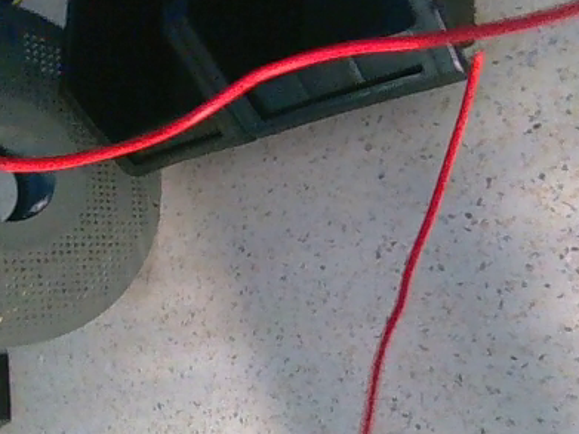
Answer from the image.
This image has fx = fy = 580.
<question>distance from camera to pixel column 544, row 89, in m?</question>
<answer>0.224</answer>
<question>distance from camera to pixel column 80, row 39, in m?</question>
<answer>0.363</answer>
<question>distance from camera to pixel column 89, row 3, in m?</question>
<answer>0.372</answer>
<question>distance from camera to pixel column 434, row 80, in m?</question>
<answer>0.227</answer>
